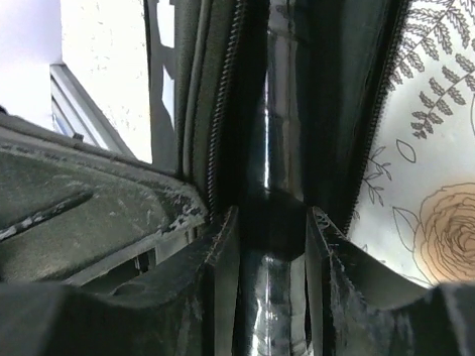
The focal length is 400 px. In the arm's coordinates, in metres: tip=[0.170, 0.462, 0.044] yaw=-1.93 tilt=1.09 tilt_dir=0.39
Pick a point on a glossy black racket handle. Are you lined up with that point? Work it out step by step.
Glossy black racket handle: pixel (276, 143)
Spot straight below the gripper: (270, 219)
Gap right in the image ~ 0.010 m
Gap up in the image ~ 0.029 m
Image right, in the arm's axes = (cos(yaw), sin(yaw)) = (cos(-1.93), sin(-1.93)) = (-0.352, -0.936)
Image up, in the arm's axes = (-sin(yaw), cos(yaw)) = (0.936, -0.352)
Move = gap right * image right + gap up * image up = 0.010 * (-0.352, -0.936) + 0.029 * (0.936, -0.352) = (0.024, -0.020) m
New position = tip + move = (0.170, 0.462) + (0.024, -0.020) = (0.194, 0.442) m
Length of the move = sqrt(0.024**2 + (-0.020)**2) = 0.031 m
Lined up (within 0.02 m)? 0.031 >= 0.02, so no
